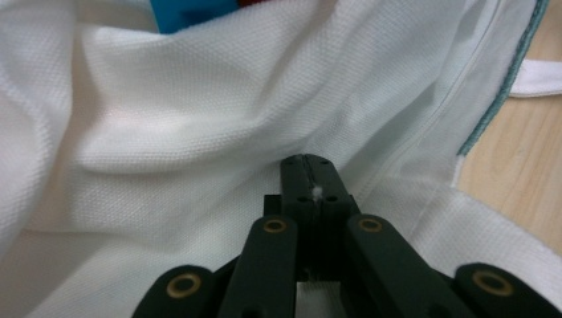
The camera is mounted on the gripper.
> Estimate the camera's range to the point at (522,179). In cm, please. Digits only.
12.8
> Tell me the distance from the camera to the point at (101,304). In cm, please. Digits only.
10.4
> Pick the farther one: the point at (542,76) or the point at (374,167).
point at (542,76)
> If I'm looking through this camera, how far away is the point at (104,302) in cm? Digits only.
10.4
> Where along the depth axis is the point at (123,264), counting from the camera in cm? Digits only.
10.8
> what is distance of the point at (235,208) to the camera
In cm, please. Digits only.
10.1
